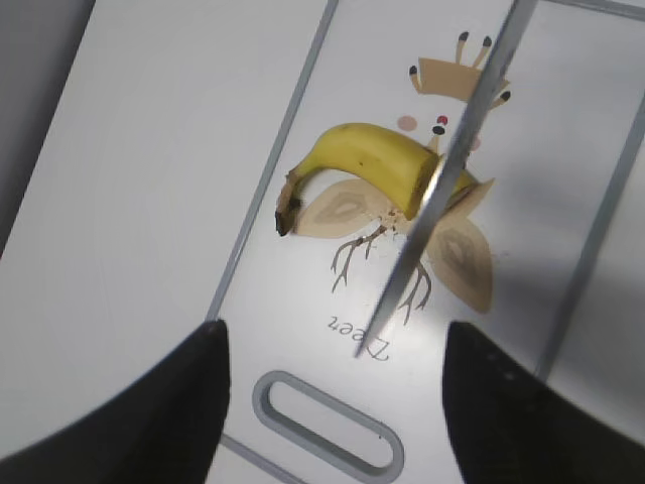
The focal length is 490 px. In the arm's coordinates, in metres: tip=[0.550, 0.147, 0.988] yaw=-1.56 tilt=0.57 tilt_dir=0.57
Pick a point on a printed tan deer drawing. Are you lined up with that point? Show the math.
Printed tan deer drawing: at (458, 251)
Where the gripper would land: (435, 316)
Offset right in the image ≈ 0.014 m
Offset up in the image ≈ 0.042 m
Image right, in the arm's axes = (cos(yaw), sin(yaw)) = (cos(-1.56), sin(-1.56)) = (0.011, -1.000)
Image up, in the arm's axes = (-sin(yaw), cos(yaw)) = (1.000, 0.011)
Move = offset right * image right + offset up * image up = 0.014 * (0.011, -1.000) + 0.042 * (1.000, 0.011) = (0.042, -0.014) m
Goal = tip + move = (0.550, 0.147) + (0.042, -0.014) = (0.592, 0.133) m
Distance to move = sqrt(0.042^2 + (-0.014)^2) = 0.044 m
Lined up (within 0.02 m)? 0.044 >= 0.02, so no
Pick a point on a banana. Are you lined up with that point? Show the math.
Banana: at (370, 151)
Where the gripper would land: (435, 316)
Offset right in the image ≈ -0.035 m
Offset up in the image ≈ 0.102 m
Image right, in the arm's axes = (cos(yaw), sin(yaw)) = (cos(-1.56), sin(-1.56)) = (0.011, -1.000)
Image up, in the arm's axes = (-sin(yaw), cos(yaw)) = (1.000, 0.011)
Move = offset right * image right + offset up * image up = -0.035 * (0.011, -1.000) + 0.102 * (1.000, 0.011) = (0.102, 0.036) m
Goal = tip + move = (0.550, 0.147) + (0.102, 0.036) = (0.652, 0.183) m
Distance to move = sqrt(0.102^2 + 0.036^2) = 0.108 m
Lined up (within 0.02 m)? 0.108 >= 0.02, so no
